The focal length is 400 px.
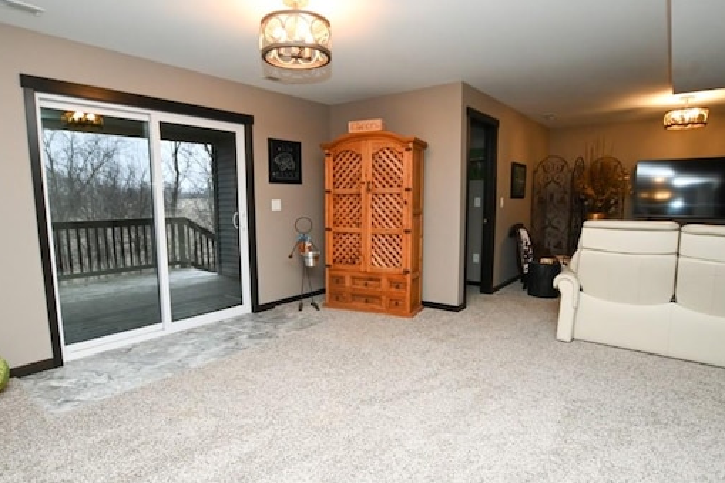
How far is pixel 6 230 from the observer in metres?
2.66

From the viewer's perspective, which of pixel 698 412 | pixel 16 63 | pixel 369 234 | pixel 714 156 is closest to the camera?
pixel 698 412

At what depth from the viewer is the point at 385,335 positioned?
354 centimetres

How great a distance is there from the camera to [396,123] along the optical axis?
450 cm

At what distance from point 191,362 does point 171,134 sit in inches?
81.2

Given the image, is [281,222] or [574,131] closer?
[281,222]

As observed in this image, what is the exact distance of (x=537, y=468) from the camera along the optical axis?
178 cm

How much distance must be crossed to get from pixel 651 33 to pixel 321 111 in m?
3.27

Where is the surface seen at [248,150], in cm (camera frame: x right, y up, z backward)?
(-118, 94, -413)

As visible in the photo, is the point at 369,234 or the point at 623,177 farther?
the point at 623,177

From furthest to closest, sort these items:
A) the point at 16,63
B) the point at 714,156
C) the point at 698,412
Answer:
the point at 714,156, the point at 16,63, the point at 698,412

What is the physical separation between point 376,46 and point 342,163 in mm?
1441

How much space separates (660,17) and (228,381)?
147 inches

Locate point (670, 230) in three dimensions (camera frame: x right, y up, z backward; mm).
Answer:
(2305, 83, -3037)

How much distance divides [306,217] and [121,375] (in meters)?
2.61

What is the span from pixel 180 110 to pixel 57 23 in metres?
1.02

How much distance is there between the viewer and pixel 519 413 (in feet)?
7.33

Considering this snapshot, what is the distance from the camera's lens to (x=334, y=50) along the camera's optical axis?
3219 mm

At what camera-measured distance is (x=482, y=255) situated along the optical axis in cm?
525

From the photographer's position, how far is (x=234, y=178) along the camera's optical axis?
4142 mm

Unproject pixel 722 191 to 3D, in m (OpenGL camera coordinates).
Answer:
(4.85, 0.67, -5.48)

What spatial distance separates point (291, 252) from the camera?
464 cm

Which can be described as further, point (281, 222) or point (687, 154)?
point (687, 154)
